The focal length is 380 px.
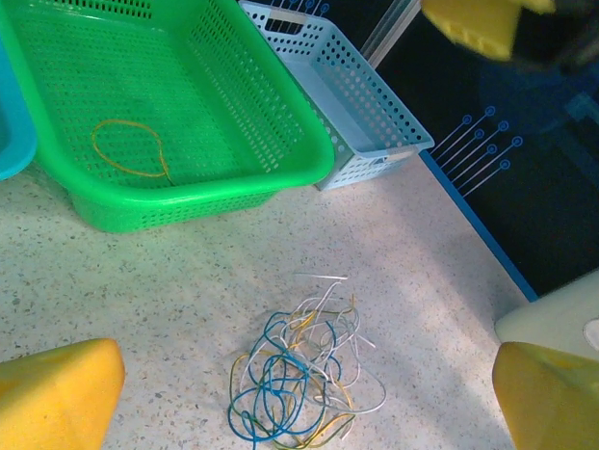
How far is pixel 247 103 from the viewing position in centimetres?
45.3

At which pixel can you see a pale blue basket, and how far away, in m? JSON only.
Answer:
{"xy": [354, 99], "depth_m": 0.650}

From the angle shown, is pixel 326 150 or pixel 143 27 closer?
pixel 326 150

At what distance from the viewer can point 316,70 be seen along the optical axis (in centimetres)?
68.7

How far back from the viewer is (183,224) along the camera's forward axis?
14.24 inches

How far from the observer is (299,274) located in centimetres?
39.8

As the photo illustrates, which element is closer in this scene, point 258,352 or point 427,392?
point 258,352

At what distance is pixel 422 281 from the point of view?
1.625ft

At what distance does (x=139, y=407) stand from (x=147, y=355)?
36mm

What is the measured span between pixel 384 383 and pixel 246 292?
0.167 m

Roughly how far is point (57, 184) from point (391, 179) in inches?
18.16

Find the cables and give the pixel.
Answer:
[298, 374]

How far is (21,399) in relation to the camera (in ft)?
0.210

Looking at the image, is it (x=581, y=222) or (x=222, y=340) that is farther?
(x=581, y=222)

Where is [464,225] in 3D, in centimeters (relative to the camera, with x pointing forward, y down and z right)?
(64.8, 0.0, 28.7)

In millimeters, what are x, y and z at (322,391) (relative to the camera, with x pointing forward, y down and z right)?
(333, 149, 20)

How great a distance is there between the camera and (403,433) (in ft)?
1.152

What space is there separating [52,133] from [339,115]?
0.478 metres

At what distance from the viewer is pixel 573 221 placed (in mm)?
596
